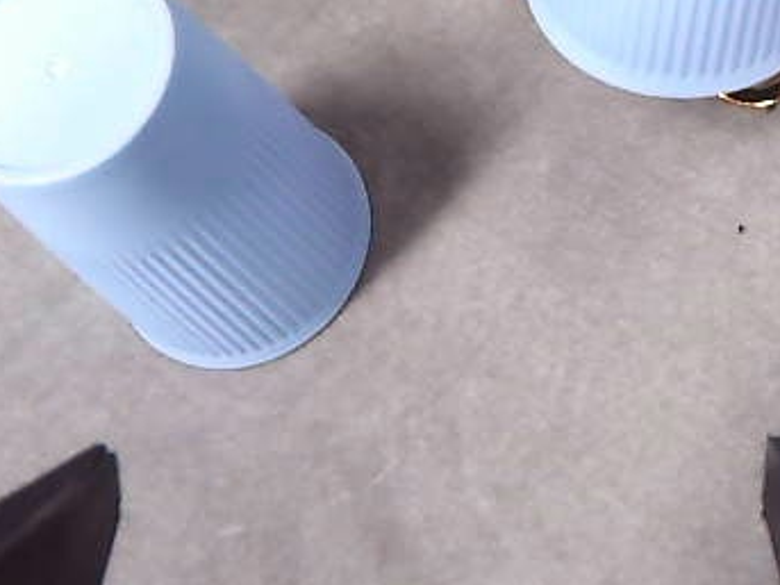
To make more packing room between the gripper and the loose cup, which direction should the loose cup be pushed, as seen from the camera, left or right?
left
Should a stitched panorama frame go on the right or left edge to reveal more space on the side of the gripper opposite the loose cup?
right
